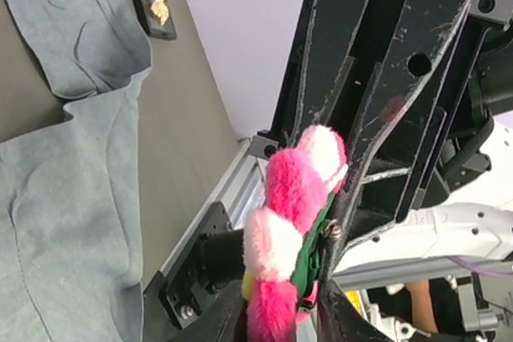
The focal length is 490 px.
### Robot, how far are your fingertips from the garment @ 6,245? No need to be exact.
22 cm

